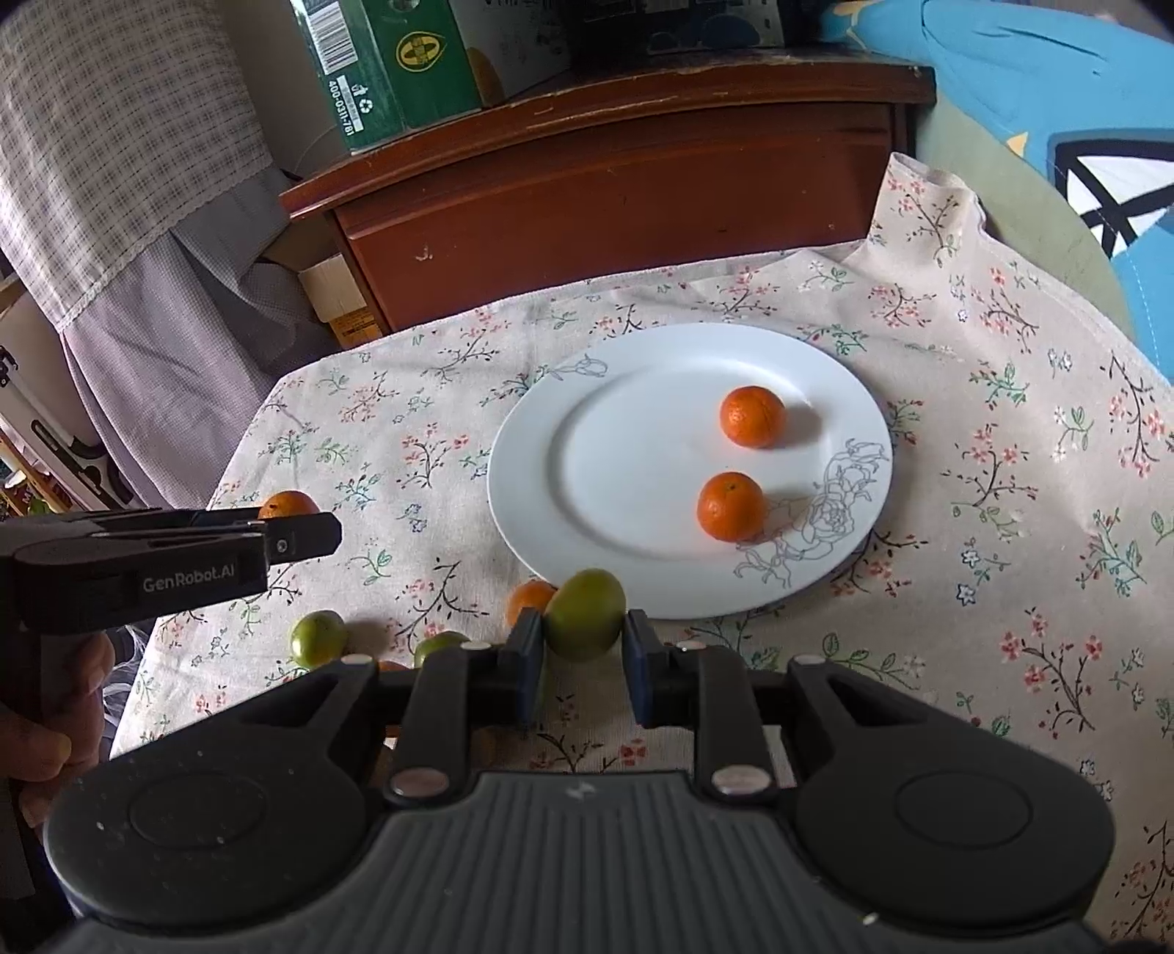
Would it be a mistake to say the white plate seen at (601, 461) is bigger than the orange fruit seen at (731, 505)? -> No.
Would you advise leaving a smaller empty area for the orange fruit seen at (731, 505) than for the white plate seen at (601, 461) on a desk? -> Yes.
